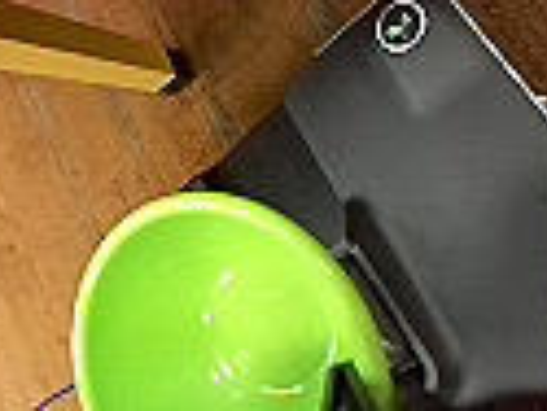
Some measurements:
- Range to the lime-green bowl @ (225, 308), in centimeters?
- 16.6cm
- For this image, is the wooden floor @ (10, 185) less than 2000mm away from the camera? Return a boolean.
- True
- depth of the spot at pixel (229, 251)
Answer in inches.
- 6.1in
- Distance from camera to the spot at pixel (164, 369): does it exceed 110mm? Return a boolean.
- True
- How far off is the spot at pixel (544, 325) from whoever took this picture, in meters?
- 0.353m
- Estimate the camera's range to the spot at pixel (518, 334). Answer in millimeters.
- 366mm
